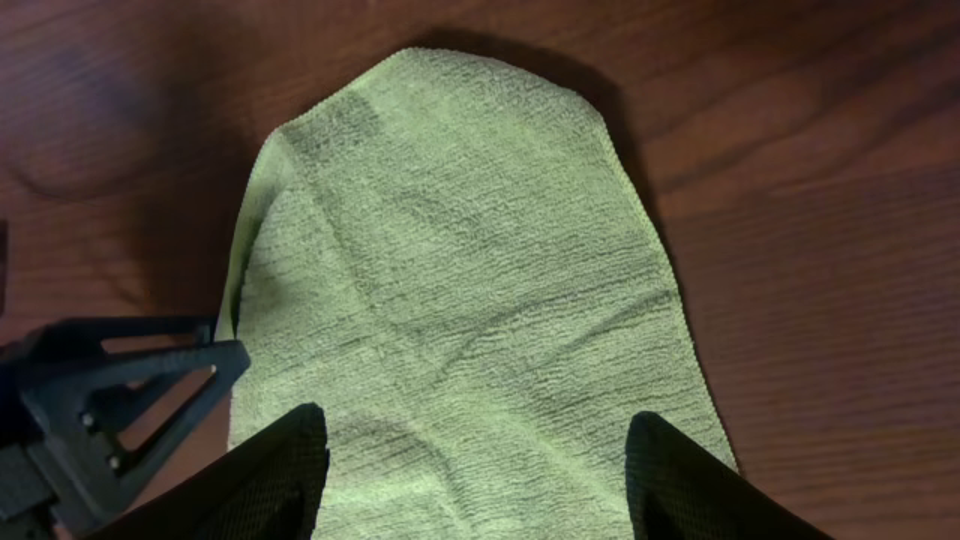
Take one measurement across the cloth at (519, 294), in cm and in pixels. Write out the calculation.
Actual size ≈ 23.5 cm
Opposite edges: (225, 294), (678, 294)
Apparent size = 678 − 225 = 453 px
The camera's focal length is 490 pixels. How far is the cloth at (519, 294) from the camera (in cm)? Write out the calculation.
Depth = focal length × actual size ÷ apparent size = 490 × 23.5 ÷ 453 = 25.4 cm
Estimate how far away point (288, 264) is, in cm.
26.4
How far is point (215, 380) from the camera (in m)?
0.227
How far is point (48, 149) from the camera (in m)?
0.317
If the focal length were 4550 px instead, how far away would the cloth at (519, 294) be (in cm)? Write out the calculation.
Depth = focal length × actual size ÷ apparent size = 4550 × 23.5 ÷ 453 = 236.0 cm
